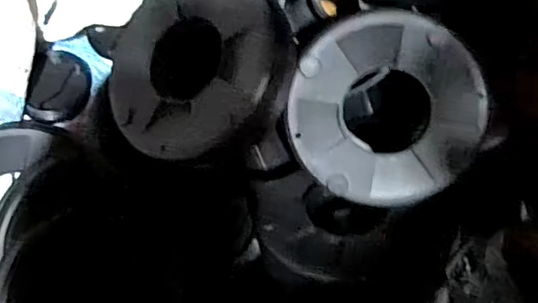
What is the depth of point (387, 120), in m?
0.42
